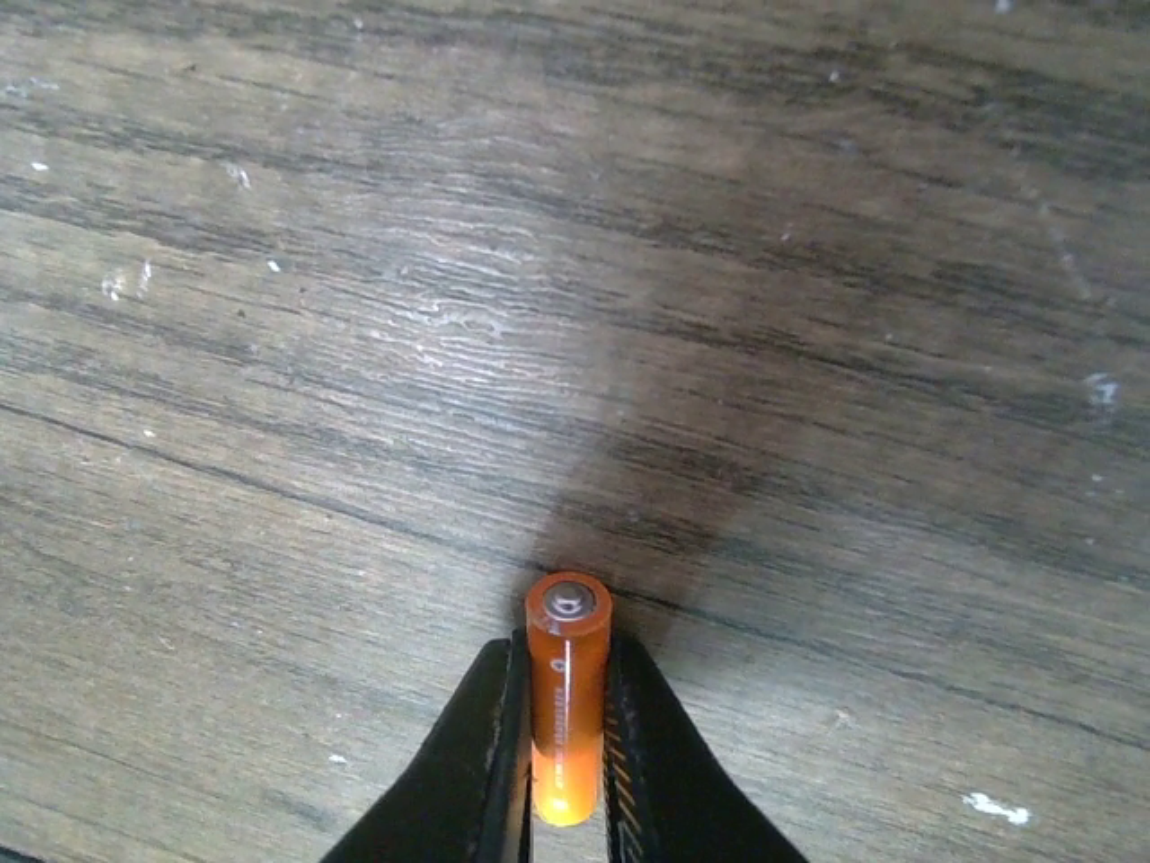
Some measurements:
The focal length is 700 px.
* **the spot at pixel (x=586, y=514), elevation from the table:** 0.000 m.
